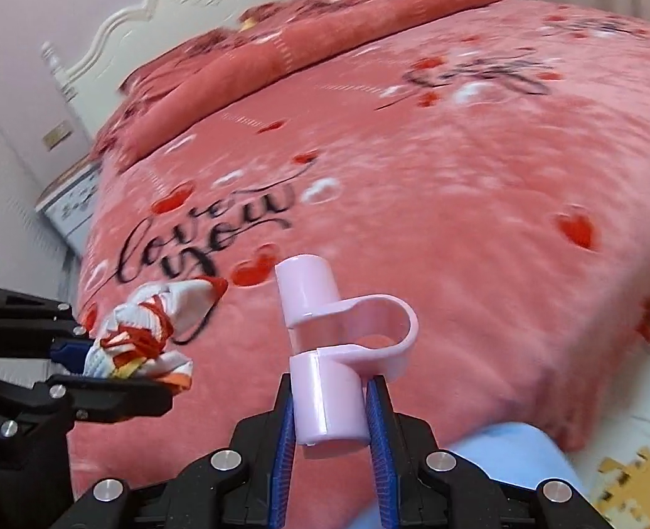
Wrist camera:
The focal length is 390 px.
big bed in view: Y
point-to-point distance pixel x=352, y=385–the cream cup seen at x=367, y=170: can't see any cream cup
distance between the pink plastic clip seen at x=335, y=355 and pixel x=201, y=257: 0.342 meters
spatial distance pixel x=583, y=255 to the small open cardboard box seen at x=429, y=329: not in view
